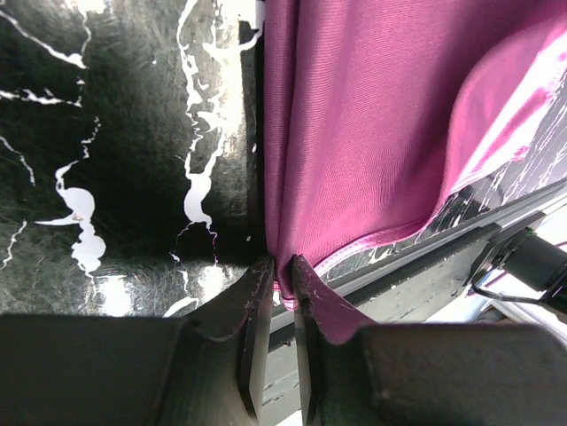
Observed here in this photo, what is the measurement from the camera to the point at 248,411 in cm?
7.6

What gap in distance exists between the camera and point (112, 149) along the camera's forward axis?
8.5 cm

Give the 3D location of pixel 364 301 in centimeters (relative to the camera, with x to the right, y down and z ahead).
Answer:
(6.0, 6.4, 26.0)

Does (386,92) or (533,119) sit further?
(533,119)

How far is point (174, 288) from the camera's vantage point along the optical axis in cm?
12.6

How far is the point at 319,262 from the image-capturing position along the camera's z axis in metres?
0.173

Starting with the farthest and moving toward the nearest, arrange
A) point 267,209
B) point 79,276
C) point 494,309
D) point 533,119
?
1. point 494,309
2. point 533,119
3. point 267,209
4. point 79,276

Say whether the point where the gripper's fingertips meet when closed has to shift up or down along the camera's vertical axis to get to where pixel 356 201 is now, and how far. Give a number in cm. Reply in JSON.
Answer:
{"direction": "up", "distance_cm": 2.6}

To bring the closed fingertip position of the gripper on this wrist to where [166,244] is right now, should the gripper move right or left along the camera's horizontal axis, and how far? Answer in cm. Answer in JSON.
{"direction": "left", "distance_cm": 3.7}

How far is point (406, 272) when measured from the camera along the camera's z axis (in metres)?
0.297

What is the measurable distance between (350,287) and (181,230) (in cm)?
16.5

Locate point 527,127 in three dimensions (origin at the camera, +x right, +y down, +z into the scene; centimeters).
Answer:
(17.2, -6.3, 24.2)

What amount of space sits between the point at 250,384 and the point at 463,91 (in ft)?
0.538

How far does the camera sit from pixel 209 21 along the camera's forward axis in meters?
0.082

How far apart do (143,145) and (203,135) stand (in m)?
0.017

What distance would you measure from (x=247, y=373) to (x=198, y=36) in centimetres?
7.6

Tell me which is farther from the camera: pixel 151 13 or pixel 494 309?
pixel 494 309

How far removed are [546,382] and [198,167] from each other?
92 mm

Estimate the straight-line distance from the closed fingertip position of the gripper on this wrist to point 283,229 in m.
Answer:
0.021

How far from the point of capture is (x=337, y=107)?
11.9 centimetres

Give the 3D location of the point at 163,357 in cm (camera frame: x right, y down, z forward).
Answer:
(-1.1, 1.3, 3.2)

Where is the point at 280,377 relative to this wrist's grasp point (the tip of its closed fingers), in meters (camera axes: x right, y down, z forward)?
(-0.001, 0.092, 0.088)

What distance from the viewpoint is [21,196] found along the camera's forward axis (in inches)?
3.07

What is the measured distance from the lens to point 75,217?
8.8 cm

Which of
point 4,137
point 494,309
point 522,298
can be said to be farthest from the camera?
point 494,309

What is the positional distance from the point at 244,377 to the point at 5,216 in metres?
0.065

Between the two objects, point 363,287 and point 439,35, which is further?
point 363,287
